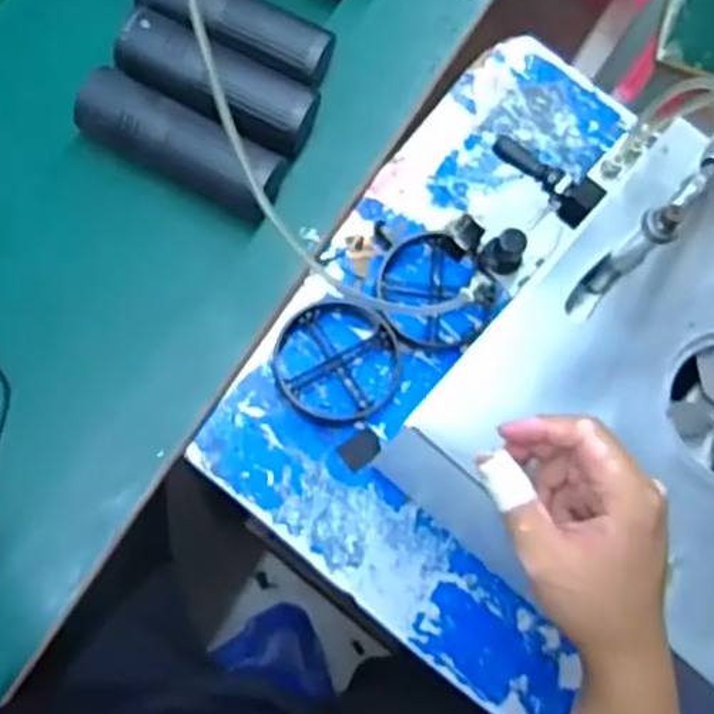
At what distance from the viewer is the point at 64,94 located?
0.66 metres

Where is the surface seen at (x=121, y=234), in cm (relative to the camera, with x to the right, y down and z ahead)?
(-19.3, -10.0, 66.1)

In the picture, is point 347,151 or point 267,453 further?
point 347,151

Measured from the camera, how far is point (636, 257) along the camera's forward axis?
540 millimetres

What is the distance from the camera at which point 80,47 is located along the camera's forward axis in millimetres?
674

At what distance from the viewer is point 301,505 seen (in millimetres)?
623

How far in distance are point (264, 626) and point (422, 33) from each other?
0.85 metres

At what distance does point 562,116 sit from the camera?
0.76 metres

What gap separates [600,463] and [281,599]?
0.94 m

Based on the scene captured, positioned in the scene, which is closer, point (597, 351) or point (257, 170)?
point (597, 351)

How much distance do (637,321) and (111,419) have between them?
400mm

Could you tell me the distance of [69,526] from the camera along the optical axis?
61.2 cm

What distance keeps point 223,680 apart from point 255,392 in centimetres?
21.8

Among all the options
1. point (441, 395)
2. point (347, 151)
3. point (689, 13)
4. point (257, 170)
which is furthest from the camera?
point (689, 13)

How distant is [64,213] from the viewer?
64.6 centimetres

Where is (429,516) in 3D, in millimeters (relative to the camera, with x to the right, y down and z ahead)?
(56, 125, 634)

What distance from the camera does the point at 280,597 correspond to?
4.157ft

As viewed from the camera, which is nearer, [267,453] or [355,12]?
[267,453]

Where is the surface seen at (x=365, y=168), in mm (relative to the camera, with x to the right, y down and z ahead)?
(7, -164, 709)

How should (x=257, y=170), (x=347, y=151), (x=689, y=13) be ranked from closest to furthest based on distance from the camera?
(x=257, y=170) < (x=347, y=151) < (x=689, y=13)

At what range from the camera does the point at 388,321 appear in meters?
0.66

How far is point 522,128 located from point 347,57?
172 millimetres

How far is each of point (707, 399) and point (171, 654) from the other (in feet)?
1.44
